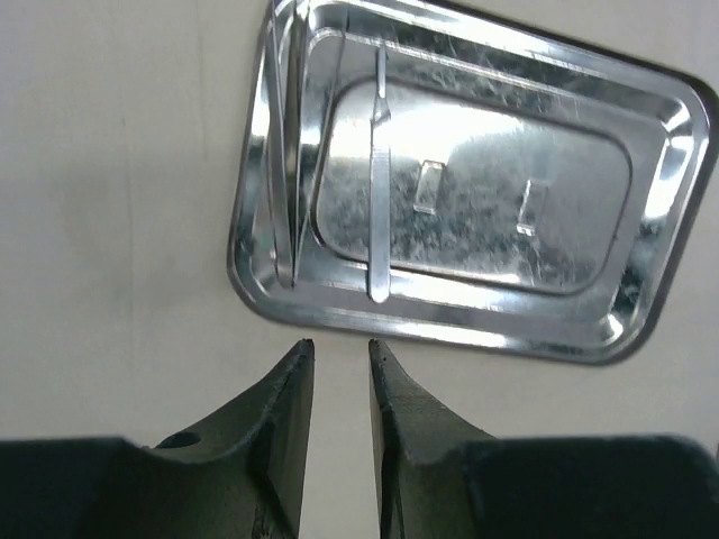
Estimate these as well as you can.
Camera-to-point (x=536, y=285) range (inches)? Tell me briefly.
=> Point (x=536, y=285) lies at roughly 9.8 in from the camera.
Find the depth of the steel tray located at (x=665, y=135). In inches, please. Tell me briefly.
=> The steel tray located at (x=665, y=135) appears at a camera distance of 9.4 in.
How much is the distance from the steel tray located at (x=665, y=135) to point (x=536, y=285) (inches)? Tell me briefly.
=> The straight-line distance between the steel tray located at (x=665, y=135) and point (x=536, y=285) is 4.3 in.
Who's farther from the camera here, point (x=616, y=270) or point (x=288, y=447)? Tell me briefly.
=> Of point (x=616, y=270) and point (x=288, y=447), the more distant from the viewpoint is point (x=616, y=270).
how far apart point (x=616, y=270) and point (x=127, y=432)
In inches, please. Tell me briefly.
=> A string stretched from point (x=616, y=270) to point (x=127, y=432) would measure 11.3 in.
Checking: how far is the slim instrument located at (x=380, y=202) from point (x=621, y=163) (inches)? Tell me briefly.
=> Between the slim instrument located at (x=380, y=202) and point (x=621, y=163), the distance is 5.4 in.
